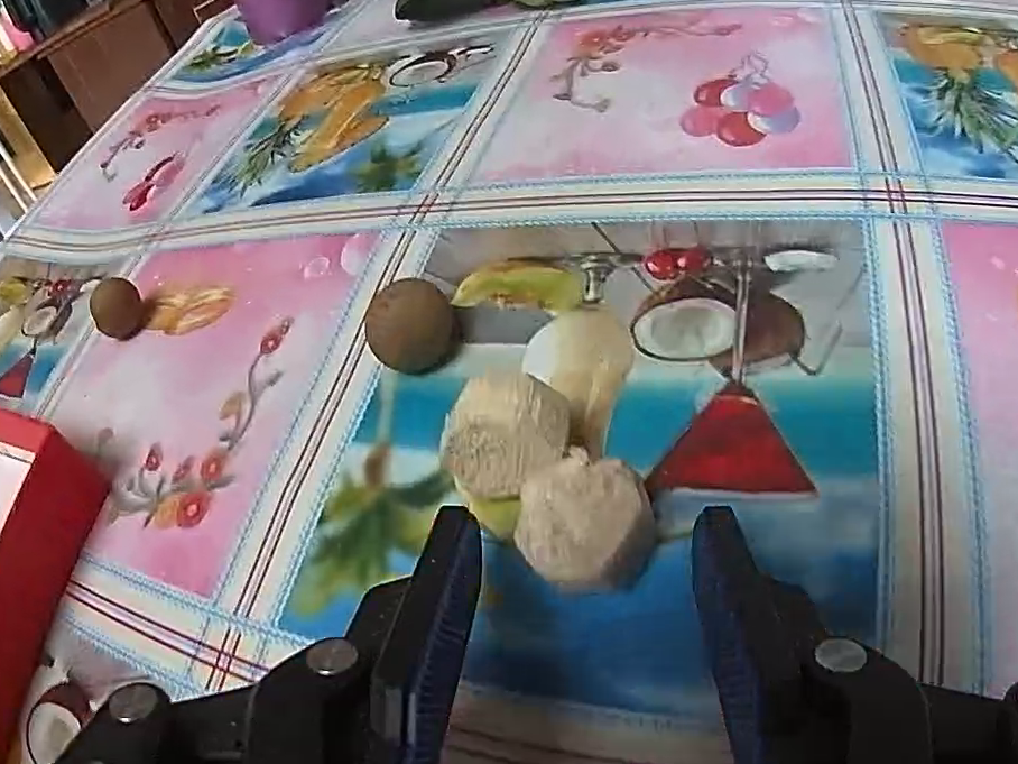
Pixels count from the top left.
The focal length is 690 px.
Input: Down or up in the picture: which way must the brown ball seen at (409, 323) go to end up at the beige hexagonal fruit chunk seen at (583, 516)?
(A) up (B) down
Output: B
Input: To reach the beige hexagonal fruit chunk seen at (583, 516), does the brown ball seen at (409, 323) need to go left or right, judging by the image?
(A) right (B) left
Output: A
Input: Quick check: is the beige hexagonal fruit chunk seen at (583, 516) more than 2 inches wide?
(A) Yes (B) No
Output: B
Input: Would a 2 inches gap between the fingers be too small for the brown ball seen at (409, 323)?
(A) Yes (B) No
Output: B
